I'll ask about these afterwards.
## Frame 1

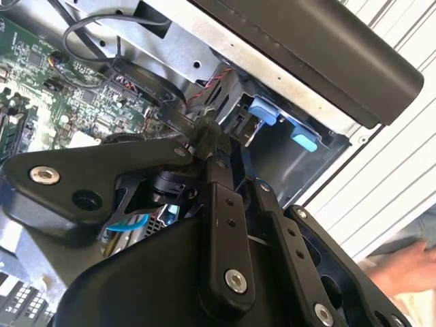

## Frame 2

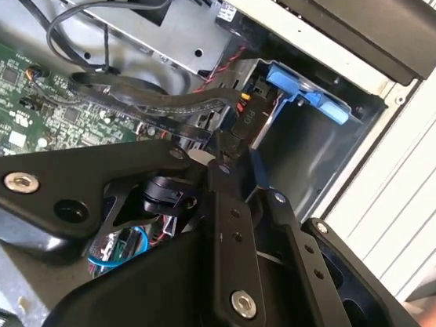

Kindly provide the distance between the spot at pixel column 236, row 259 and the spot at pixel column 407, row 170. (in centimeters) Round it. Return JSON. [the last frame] {"result_cm": 35}
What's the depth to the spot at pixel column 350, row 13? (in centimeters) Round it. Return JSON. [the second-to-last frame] {"result_cm": 13}
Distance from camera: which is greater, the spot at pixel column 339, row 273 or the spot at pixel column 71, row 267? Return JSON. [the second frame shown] {"result": "spot at pixel column 339, row 273"}
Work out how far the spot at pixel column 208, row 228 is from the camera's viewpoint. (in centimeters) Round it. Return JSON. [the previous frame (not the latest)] {"result_cm": 8}
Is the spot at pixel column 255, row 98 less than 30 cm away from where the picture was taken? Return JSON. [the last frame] {"result": true}
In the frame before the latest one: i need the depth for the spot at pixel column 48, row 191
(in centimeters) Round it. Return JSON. {"result_cm": 6}
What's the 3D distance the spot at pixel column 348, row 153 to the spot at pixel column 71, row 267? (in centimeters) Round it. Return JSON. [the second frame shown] {"result_cm": 15}
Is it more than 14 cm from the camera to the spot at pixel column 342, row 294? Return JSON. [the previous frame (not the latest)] {"result": false}
